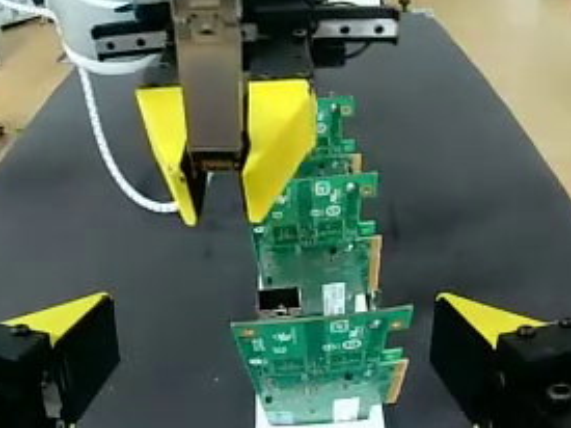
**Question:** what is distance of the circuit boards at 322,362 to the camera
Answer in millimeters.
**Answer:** Looks like 174 millimeters.

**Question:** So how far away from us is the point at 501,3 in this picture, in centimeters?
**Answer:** Maybe 269.9 centimeters.

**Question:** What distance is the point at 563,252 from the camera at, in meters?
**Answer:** I'd estimate 0.325 meters.

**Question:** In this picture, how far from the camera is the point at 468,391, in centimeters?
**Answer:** Close to 8.7 centimeters.

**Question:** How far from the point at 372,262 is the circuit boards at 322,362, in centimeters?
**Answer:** Around 8.8 centimeters, point to point.

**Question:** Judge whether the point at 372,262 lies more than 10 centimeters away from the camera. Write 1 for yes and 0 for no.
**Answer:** 1

